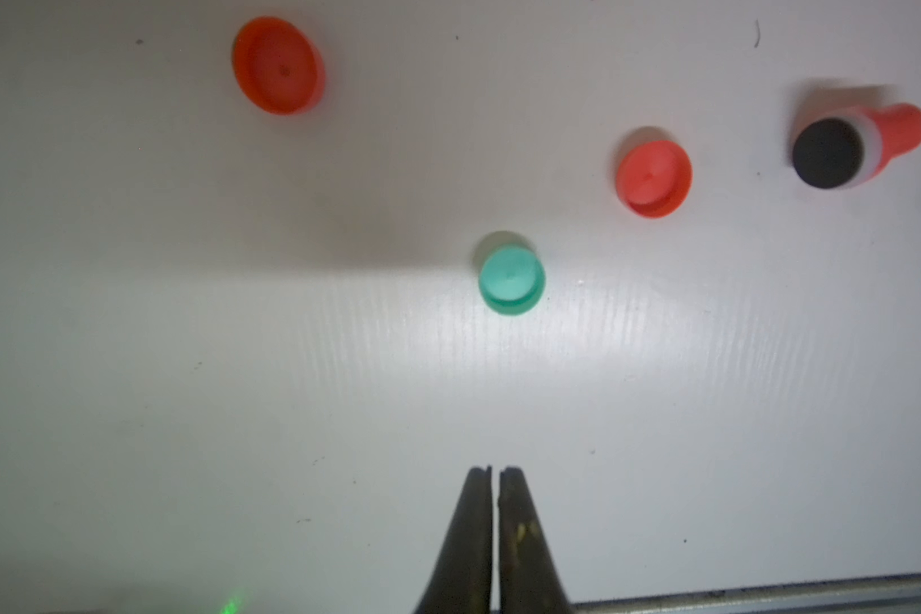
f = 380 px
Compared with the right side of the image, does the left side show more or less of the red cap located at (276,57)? More.
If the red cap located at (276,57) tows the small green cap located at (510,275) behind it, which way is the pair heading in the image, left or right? Left.
